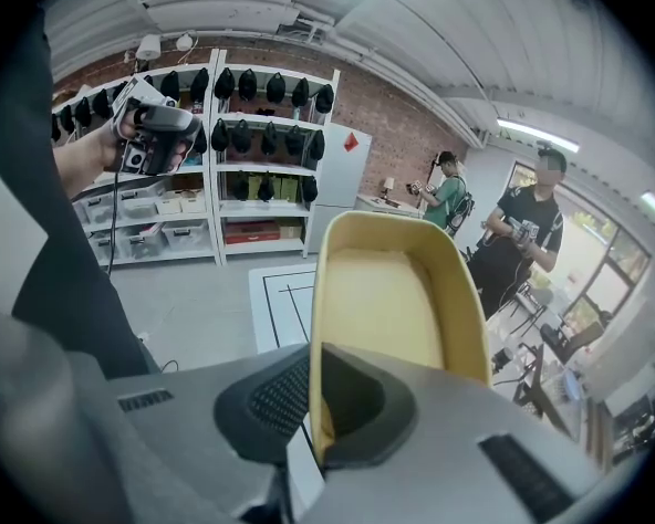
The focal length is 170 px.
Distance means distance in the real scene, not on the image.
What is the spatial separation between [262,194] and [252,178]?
0.906ft

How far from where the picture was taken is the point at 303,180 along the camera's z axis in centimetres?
157.9

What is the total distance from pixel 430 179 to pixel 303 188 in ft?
8.76

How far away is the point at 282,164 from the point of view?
164.6 cm

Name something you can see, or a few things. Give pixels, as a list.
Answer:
- container (398, 301)

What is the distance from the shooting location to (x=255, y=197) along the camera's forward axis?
1.57 meters

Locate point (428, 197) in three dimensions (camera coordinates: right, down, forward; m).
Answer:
(1.040, -0.661, 1.507)

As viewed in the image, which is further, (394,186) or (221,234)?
(394,186)

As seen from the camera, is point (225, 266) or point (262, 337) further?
point (225, 266)

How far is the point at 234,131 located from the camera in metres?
0.97

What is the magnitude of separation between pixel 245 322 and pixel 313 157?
152.2 cm

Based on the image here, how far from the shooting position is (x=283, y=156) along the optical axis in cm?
169.2

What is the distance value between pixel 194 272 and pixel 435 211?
2582 millimetres

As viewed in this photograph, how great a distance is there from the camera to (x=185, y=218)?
119.4cm

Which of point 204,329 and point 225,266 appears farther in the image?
point 225,266

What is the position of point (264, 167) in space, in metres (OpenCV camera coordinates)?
(-0.531, -0.815, 1.263)

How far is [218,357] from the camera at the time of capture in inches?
35.53

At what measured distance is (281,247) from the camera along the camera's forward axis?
1.85 m
